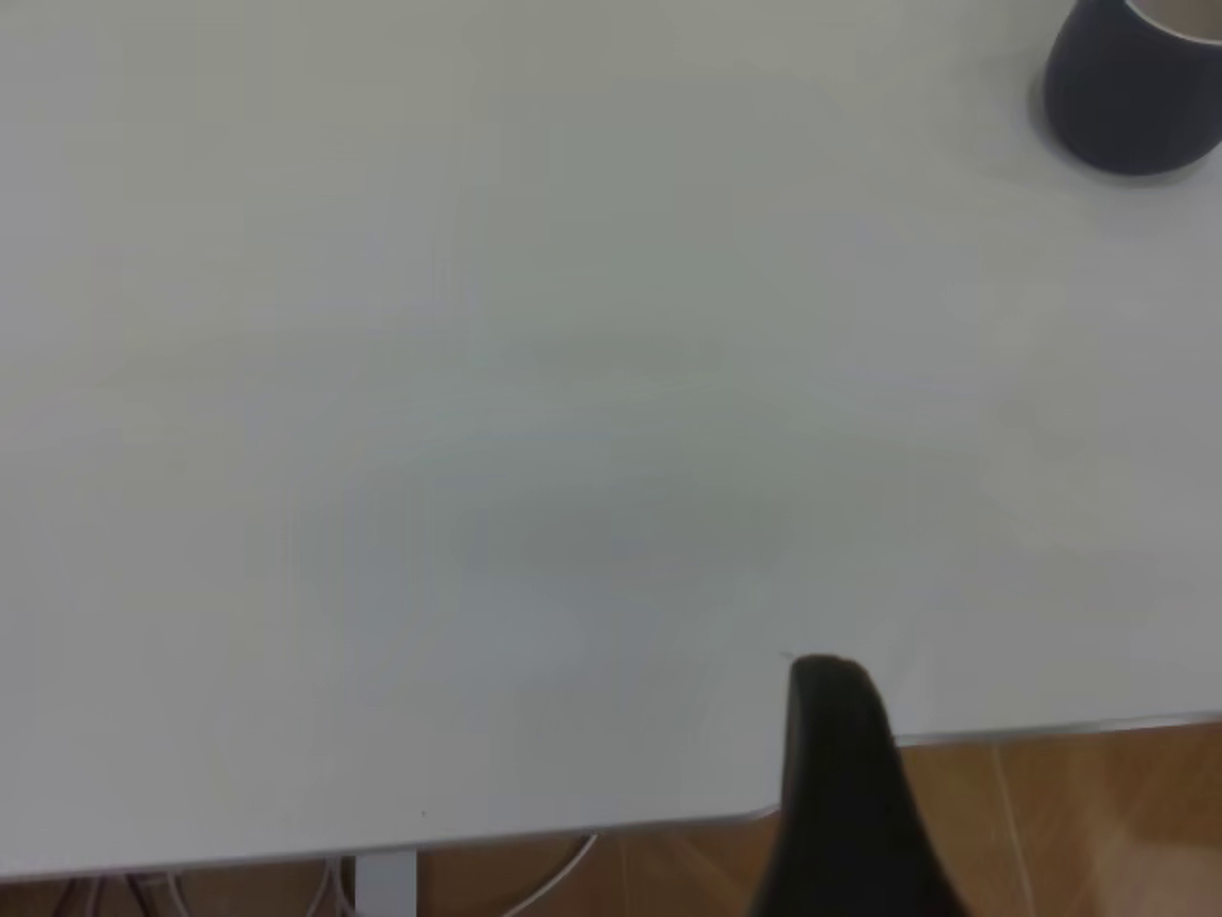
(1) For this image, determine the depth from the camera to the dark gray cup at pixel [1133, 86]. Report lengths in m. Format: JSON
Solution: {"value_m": 0.458}
